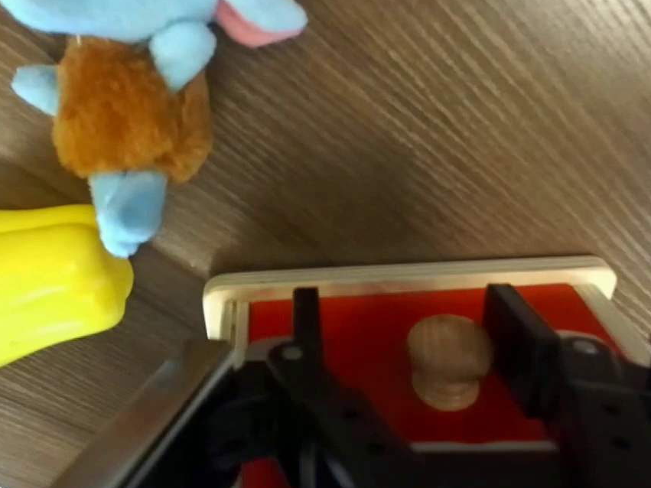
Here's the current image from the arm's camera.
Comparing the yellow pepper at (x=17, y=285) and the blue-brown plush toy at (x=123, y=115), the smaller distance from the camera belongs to the blue-brown plush toy.
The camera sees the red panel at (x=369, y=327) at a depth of 18 cm.
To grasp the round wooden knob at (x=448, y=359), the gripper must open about 2 cm.
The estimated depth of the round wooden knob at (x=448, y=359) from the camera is 15 cm.
